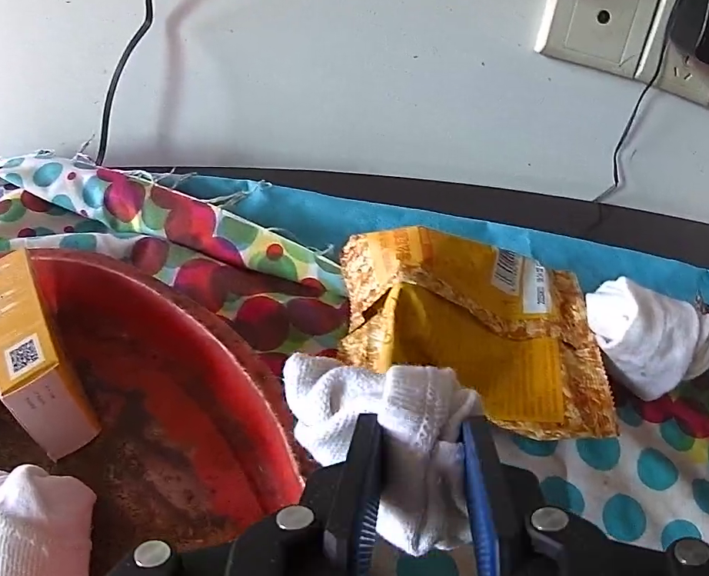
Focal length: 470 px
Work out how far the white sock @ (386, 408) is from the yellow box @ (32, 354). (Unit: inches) Close to 5.5 in.
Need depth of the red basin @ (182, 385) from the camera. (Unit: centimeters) 20.7 cm.
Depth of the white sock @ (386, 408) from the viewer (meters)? I'd estimate 0.111 m.
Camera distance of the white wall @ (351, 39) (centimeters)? Somewhere near 29.8 cm.
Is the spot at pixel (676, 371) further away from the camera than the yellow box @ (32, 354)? yes
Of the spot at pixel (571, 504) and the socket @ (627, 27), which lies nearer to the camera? It looks like the spot at pixel (571, 504) is nearer.
